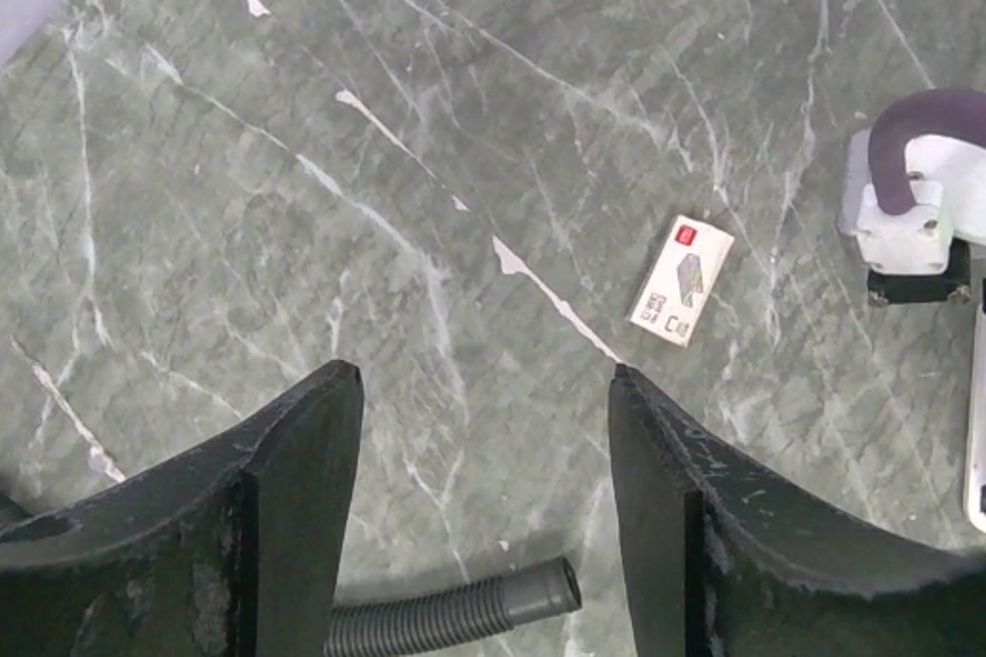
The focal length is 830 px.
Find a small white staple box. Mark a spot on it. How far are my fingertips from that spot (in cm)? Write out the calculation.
Where the fingertips would meet: pixel (482, 378), depth ≈ 14.9 cm
Small white staple box: pixel (676, 286), depth ≈ 37.0 cm
Ahead = object depth - fingertip depth = 37.0 - 14.9 = 22.1 cm
Right of the fingertips ≈ 7.8 cm
Down from the fingertips ≈ -1.5 cm
Total distance = √(ahead² + right² + down²) = √(22.1² + 7.8² + (-1.5)²) = 23.5 cm
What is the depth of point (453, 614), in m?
0.370
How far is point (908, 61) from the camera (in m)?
0.383
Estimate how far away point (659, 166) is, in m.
0.397
